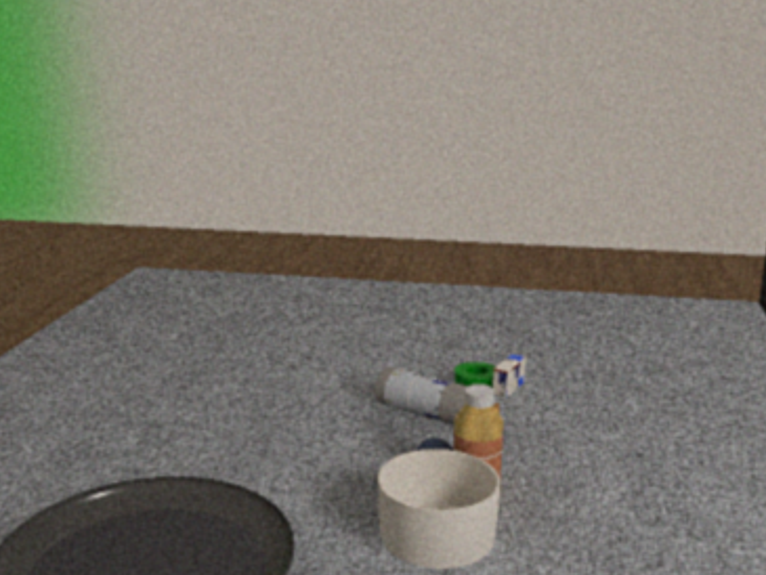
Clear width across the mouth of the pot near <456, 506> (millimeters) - 113 mm
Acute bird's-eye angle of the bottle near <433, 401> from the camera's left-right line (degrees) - 34°
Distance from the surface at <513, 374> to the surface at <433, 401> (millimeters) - 150 mm
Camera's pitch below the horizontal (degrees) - 18°
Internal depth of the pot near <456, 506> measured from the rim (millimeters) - 60 mm
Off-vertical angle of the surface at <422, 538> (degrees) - 2°
